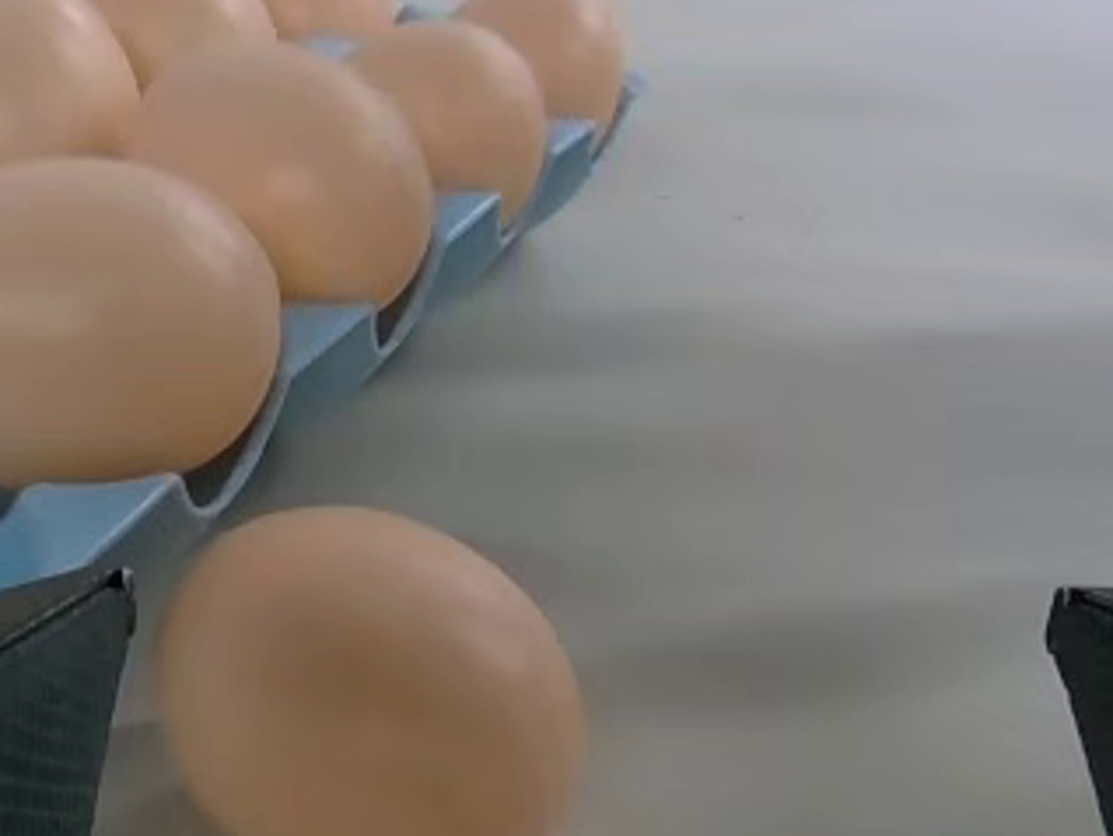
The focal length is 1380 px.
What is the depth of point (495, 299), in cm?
26.8
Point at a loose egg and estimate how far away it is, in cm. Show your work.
Position in the image: (369, 701)
Edge pixels: (183, 584), (553, 831)
Apparent size = sqrt((553 - 183)^2 + (831 - 584)^2) = 445 px
True size ≈ 4.8 cm
Depth = focal length * true size / apparent size = 1380 * 4.8 / 445 = 14.9 cm
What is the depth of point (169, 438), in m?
0.161
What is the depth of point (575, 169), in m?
0.273
